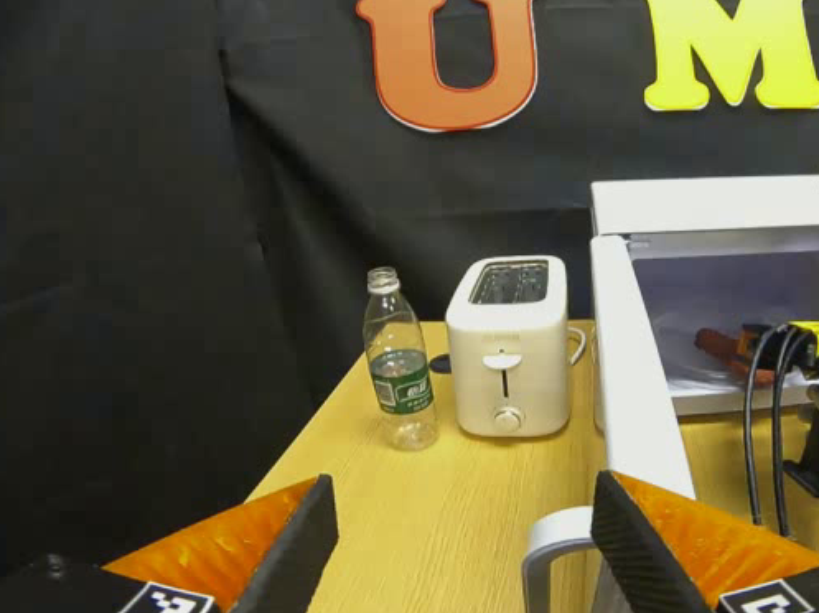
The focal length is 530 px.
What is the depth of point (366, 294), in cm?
90.7
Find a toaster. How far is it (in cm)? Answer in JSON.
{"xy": [508, 343], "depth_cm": 48.9}
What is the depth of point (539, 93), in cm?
80.6
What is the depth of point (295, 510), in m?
0.115
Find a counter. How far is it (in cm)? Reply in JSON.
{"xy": [416, 610], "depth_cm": 31.3}
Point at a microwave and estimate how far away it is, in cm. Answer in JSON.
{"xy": [729, 223], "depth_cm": 43.6}
